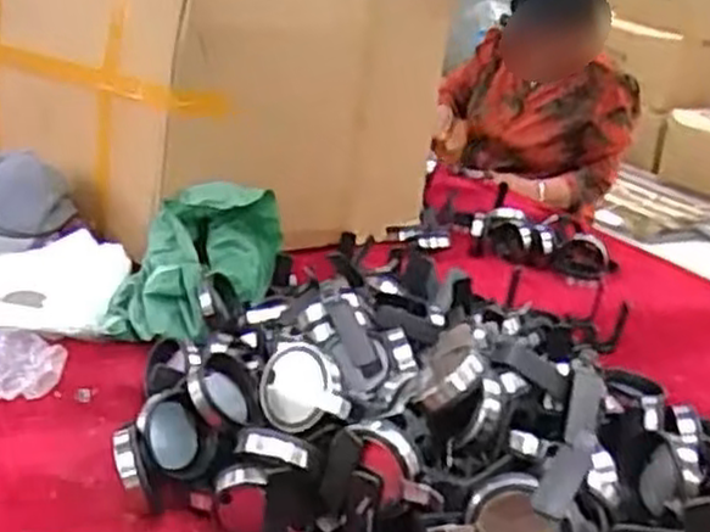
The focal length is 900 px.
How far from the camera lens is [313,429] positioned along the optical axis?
26.27 inches

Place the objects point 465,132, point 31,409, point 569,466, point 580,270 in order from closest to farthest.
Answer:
point 569,466, point 31,409, point 580,270, point 465,132

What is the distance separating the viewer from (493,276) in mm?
1348

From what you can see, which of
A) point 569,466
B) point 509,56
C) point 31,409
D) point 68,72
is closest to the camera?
point 569,466

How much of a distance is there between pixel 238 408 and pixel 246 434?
0.238ft

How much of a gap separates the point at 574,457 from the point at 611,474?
3.99 inches

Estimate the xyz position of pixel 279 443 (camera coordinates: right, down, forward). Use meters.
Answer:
(-0.055, 0.127, 0.645)

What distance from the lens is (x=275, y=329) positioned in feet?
2.788

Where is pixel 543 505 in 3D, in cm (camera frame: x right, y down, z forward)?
(11.2, 14.6, 58.2)

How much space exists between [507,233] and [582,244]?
0.108 m

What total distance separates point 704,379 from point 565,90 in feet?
3.777

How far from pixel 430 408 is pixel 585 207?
1.465 m

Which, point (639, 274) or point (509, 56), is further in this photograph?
point (509, 56)

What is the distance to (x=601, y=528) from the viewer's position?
0.639 m

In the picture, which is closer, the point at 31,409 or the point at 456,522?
the point at 456,522

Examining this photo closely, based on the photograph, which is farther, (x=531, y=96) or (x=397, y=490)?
(x=531, y=96)

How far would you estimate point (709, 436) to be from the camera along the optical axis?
89.3 centimetres

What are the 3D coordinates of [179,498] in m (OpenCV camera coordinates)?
(-0.136, 0.179, 0.687)

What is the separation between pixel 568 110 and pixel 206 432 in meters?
1.627

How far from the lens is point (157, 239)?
0.936m

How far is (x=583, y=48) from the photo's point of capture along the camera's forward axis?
7.325 feet

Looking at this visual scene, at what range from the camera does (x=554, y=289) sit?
132.7cm

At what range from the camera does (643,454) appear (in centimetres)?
71.6
